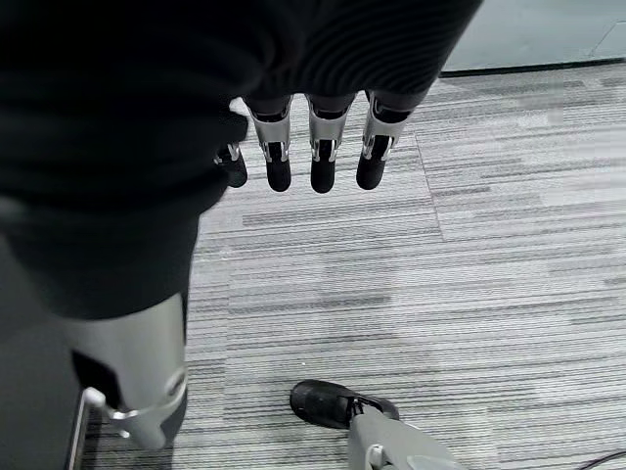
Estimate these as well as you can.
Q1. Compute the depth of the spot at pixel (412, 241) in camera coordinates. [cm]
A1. Maybe 63.8cm.

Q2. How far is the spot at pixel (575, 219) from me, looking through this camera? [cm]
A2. Its depth is about 62.5cm.

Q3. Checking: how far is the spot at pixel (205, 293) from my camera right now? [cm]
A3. Somewhere near 63.3cm.

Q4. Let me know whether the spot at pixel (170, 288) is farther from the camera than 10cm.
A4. No.

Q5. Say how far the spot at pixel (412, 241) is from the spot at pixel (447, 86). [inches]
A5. Estimated: 17.3in.

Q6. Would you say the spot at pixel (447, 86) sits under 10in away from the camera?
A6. No.

